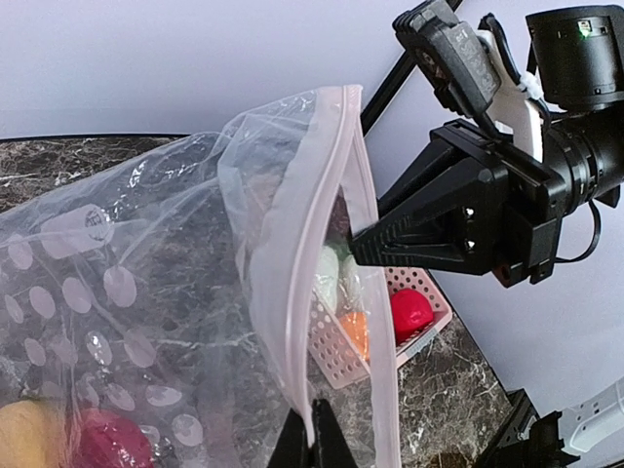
- depth at the spot at pixel x=246, y=62: 529 mm
- depth at the spot at pixel x=346, y=29: 562 mm
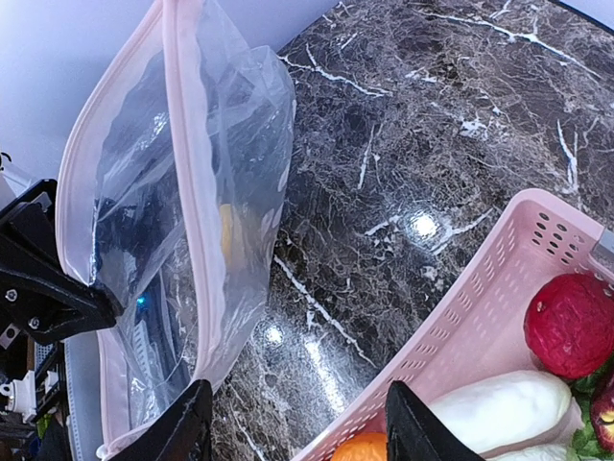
- depth at the spot at pixel x=486, y=269: 209 mm
- depth at the spot at pixel x=44, y=326: 130 mm
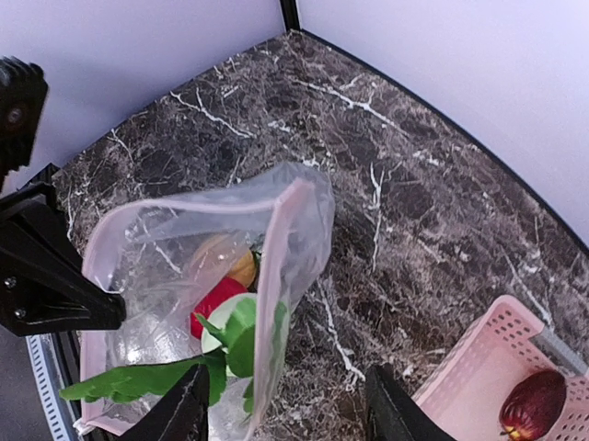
- depth at the spot at pixel x=447, y=130: 469 mm
- depth at the spot at pixel x=403, y=173: 443 mm
